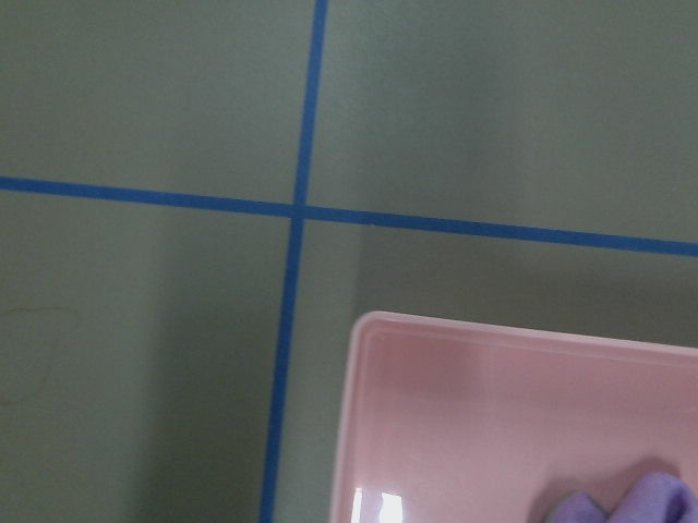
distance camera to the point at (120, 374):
37.1 cm
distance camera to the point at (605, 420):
36.1 cm
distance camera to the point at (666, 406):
36.1 cm
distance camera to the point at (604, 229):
38.2 cm
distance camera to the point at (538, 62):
39.8 cm
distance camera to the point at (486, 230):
38.2 cm
